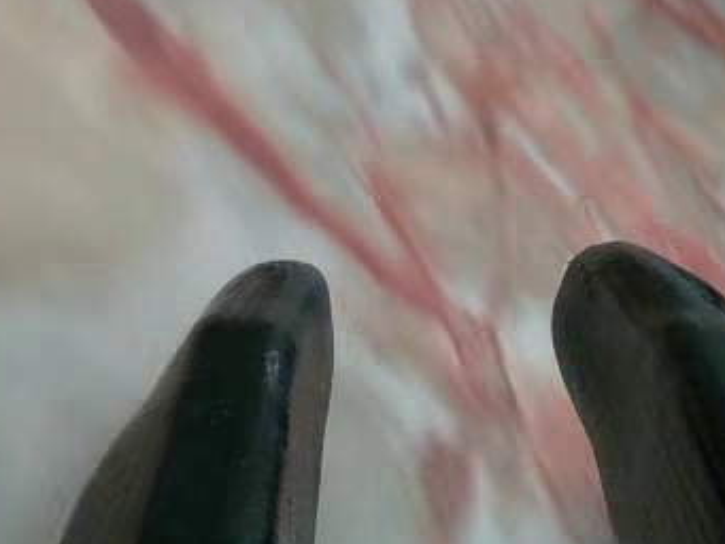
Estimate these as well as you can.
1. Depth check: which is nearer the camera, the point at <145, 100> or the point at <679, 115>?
the point at <145, 100>
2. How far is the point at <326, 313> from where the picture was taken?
4.1 inches
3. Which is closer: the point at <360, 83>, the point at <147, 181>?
the point at <147, 181>
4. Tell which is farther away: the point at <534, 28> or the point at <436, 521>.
the point at <534, 28>
